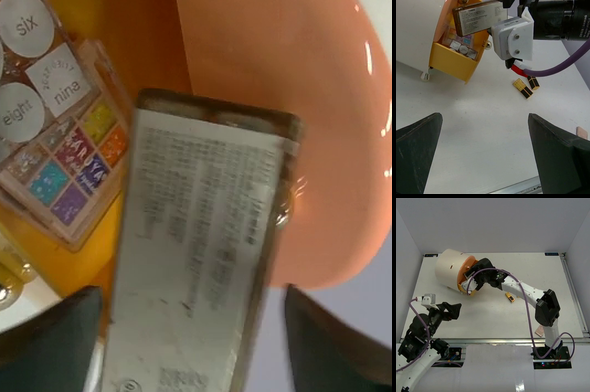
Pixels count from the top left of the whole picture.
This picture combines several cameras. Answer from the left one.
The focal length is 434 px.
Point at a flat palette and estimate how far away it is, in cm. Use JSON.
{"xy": [198, 249], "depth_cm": 13.1}
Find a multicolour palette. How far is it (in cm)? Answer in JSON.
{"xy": [63, 175], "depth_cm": 19.6}
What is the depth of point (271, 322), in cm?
50.5
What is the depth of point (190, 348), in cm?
14.3
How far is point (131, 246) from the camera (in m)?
0.133
